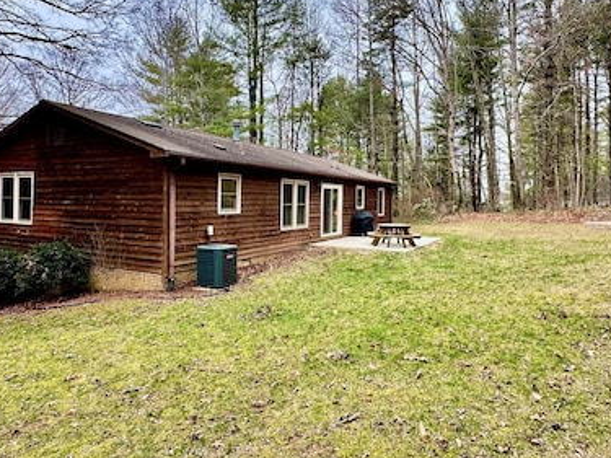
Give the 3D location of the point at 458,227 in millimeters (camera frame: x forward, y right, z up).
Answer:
(17060, 5748, 120)

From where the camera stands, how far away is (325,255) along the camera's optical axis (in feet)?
37.9

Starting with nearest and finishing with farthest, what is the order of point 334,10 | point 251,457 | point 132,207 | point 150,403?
point 251,457
point 150,403
point 132,207
point 334,10

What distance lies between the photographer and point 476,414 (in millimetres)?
3833

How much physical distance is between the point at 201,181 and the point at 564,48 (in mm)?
16532

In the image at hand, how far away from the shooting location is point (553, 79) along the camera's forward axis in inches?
786

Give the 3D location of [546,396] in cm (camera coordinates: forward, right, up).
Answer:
(404, 210, -144)

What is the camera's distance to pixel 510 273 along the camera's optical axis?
27.4 feet

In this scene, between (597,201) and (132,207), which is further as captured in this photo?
(597,201)

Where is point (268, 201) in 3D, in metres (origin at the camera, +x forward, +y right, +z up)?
(11.54, -0.93, 0.74)

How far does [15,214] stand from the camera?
11.2 meters

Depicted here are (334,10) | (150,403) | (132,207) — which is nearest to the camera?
(150,403)

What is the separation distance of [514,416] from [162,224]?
22.5 ft

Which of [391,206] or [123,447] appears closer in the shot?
[123,447]

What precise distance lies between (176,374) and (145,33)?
1974cm

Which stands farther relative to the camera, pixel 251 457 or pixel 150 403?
pixel 150 403

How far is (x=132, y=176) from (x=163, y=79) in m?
13.3

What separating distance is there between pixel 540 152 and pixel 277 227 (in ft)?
53.7

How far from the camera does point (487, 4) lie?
19.7m

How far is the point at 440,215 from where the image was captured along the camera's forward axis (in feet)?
71.3

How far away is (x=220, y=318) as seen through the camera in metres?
6.67

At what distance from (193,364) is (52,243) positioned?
6229mm

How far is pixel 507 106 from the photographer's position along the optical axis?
21505mm
